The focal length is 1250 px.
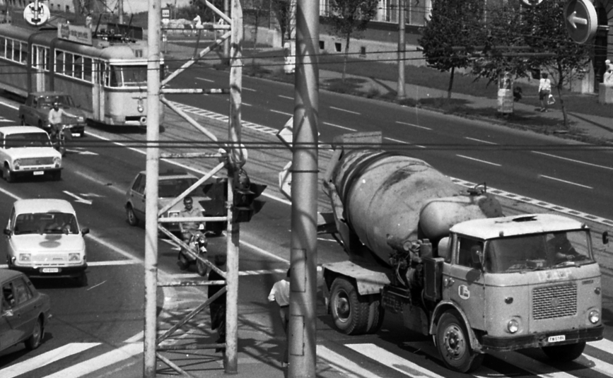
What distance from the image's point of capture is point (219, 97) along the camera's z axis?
63785mm

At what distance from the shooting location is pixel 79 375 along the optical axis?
2191 cm

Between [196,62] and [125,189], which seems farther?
[125,189]

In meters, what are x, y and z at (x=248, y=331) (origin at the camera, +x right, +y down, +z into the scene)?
(-1.15, 2.83, 24.88)

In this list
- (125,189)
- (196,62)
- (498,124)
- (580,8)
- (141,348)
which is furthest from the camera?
(498,124)

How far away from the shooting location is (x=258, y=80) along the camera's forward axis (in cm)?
6847

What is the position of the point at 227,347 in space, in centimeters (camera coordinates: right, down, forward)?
(-132, 264, 2083)

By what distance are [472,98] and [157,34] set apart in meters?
42.2

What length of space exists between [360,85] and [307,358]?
150 feet

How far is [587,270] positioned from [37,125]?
32006 millimetres

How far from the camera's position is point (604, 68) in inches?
2334

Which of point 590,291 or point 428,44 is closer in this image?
point 590,291

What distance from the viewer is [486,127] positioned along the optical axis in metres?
52.3

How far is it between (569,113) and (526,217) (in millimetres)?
33949

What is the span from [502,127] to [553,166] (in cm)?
854

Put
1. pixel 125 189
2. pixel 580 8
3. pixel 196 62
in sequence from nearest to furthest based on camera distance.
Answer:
pixel 580 8
pixel 196 62
pixel 125 189

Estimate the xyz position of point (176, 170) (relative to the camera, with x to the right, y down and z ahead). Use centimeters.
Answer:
(-403, -57, 3856)

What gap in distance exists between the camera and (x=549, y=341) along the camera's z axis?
70.5 feet

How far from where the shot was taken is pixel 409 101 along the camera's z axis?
59083 mm

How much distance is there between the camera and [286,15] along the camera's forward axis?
68.9m

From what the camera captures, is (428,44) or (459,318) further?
(428,44)

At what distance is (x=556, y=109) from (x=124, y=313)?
109ft

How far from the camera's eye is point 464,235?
21920 mm
